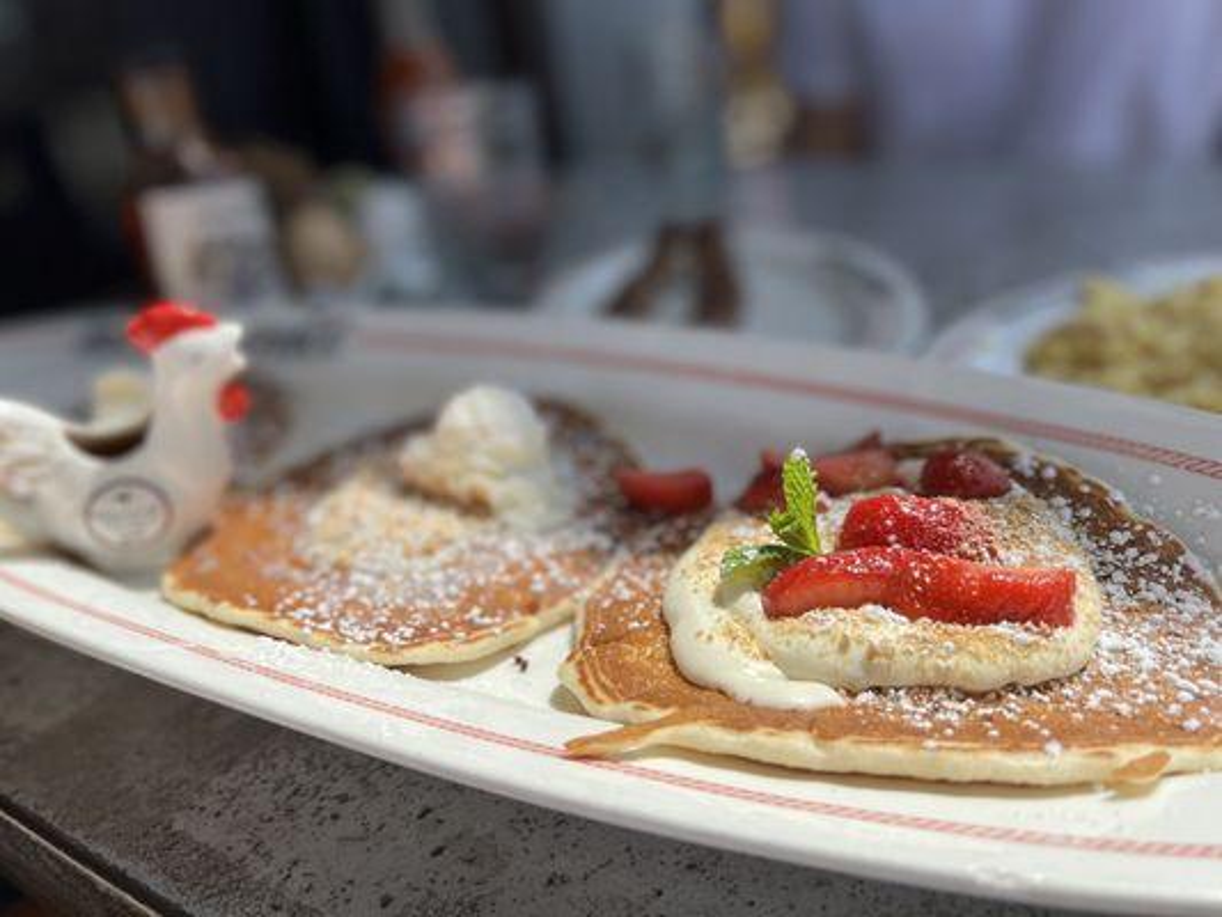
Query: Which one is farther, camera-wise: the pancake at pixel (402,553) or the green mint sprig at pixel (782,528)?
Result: the pancake
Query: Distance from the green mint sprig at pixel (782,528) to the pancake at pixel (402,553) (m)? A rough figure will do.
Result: about 0.12m
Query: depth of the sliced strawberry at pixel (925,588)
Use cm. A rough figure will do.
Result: about 40cm
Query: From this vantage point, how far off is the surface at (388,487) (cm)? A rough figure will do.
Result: about 52cm
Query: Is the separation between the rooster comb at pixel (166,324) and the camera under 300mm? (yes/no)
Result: no
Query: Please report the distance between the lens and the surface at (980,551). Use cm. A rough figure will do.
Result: about 41cm
